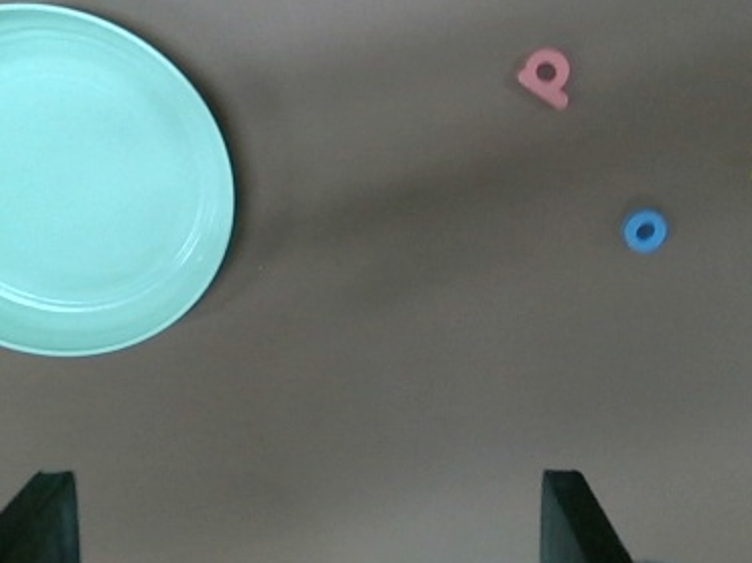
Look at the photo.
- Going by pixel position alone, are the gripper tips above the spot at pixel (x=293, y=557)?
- Yes
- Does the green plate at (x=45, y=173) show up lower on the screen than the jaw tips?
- No
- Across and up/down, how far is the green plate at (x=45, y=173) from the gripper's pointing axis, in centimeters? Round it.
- Left by 16cm and up by 5cm
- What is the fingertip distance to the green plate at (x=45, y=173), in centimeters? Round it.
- Around 32cm
